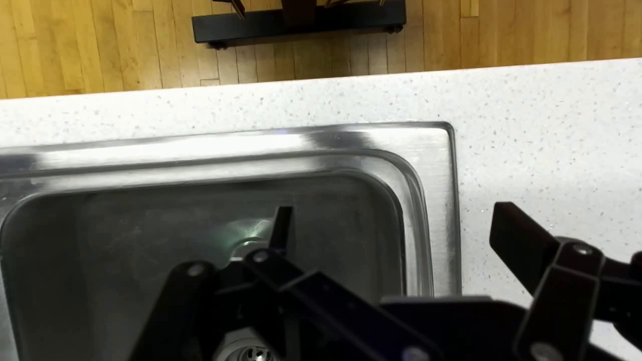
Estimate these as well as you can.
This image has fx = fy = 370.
**Question:** which is nearer, pixel (519, 202) or pixel (77, 248)
**Answer:** pixel (519, 202)

**Question:** what is distance of pixel (54, 237) to the camera
A rough figure will do.
**Answer:** ~0.37 meters

**Question:** Say whether pixel (198, 17) is located less than 0.43 meters from the camera that shot this. Return a boolean.
**Answer:** false

**Question:** Pixel (417, 302) and pixel (521, 47): which of them is farther from the lens?
**Answer:** pixel (521, 47)

**Question:** Can you tell how far pixel (378, 55) is from the camera? A rough figure will do.
**Answer:** ~1.15 meters

**Question:** Measure pixel (519, 202) to pixel (198, 17), straight line. A rough figure will do.
**Answer:** ~0.99 meters

